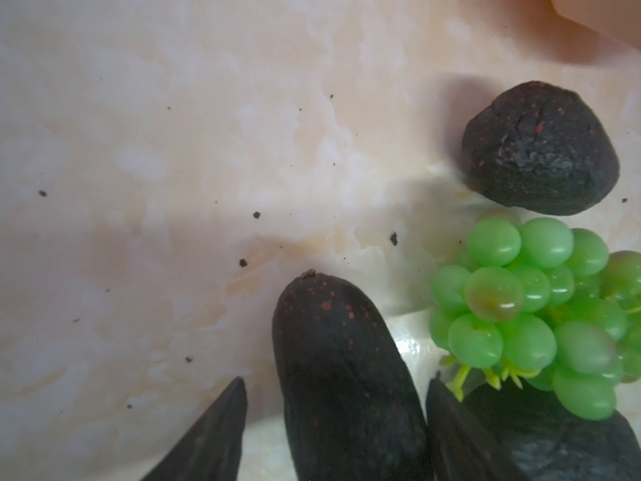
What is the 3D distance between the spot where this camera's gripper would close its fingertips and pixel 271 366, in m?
0.04

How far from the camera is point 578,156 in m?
0.11

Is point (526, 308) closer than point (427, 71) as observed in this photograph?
Yes

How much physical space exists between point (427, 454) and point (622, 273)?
4.57 inches

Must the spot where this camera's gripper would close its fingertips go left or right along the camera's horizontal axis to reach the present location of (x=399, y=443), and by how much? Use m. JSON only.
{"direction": "right", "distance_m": 0.018}

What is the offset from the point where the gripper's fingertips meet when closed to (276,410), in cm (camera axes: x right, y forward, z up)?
(-2.4, 2.8, -2.1)

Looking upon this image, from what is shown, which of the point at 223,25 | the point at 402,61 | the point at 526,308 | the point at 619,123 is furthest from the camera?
the point at 619,123

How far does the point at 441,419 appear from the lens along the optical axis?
0.08 m

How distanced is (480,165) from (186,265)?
135mm

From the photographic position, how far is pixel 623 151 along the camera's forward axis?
0.18 m

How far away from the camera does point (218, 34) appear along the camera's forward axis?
11.6cm

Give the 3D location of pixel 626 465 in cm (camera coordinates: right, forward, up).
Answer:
(13.0, 10.8, -8.9)

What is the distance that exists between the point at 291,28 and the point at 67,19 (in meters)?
0.08

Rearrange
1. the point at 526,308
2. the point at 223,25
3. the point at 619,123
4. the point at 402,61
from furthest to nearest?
1. the point at 619,123
2. the point at 402,61
3. the point at 223,25
4. the point at 526,308

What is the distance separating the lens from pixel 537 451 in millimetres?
107

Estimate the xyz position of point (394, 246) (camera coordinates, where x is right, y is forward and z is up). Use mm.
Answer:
(38, 137, -3)

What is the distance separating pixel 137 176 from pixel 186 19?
0.06 m

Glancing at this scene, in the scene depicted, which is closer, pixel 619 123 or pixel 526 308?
pixel 526 308

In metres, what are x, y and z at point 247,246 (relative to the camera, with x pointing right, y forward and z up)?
(-0.032, 0.119, -0.002)

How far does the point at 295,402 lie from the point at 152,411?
0.07 metres

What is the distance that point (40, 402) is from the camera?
10.1cm

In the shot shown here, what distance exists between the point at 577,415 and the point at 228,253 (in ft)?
0.50

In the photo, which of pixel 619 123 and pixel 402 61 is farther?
pixel 619 123

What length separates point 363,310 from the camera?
0.09 metres

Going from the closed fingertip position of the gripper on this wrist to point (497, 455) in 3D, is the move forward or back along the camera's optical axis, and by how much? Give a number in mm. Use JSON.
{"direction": "back", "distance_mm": 34}

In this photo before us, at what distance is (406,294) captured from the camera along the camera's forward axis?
0.456 feet

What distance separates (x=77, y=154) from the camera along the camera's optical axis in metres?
0.10
